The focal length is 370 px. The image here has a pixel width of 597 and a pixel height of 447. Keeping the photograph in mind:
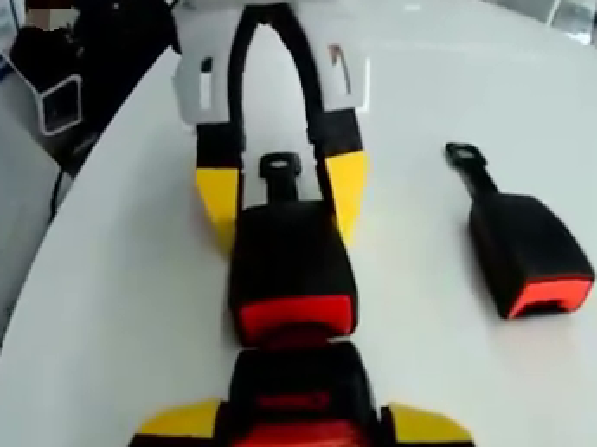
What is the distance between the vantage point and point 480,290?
0.540ft

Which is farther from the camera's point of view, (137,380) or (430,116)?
(430,116)

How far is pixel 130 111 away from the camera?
0.365 meters

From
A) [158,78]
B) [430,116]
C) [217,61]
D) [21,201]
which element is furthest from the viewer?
[158,78]

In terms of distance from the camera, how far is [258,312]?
0.131m

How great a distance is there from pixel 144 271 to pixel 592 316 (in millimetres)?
246

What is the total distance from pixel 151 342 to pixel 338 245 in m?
0.096

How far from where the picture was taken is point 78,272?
0.188m

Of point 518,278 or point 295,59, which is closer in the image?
point 518,278

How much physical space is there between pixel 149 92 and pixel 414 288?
15.29 inches

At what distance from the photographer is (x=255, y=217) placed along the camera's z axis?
173 mm

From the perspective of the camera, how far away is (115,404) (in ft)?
0.422

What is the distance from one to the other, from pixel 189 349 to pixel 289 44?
0.156 meters

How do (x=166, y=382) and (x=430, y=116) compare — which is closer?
(x=166, y=382)

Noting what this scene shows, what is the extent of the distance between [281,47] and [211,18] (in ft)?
1.270

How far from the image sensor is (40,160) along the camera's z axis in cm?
24.8

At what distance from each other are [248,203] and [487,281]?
146 millimetres

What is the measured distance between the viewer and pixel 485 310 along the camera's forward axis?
15.5 centimetres

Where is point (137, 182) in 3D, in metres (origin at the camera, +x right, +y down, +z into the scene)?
(-0.119, -0.032, 0.253)

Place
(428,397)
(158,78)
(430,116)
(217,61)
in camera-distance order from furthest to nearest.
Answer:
(158,78)
(430,116)
(217,61)
(428,397)

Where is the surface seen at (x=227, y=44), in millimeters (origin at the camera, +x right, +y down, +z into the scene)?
(-34, -87, 159)

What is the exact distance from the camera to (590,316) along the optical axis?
5.66 inches

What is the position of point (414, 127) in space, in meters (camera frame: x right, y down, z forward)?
(0.098, -0.082, 0.292)
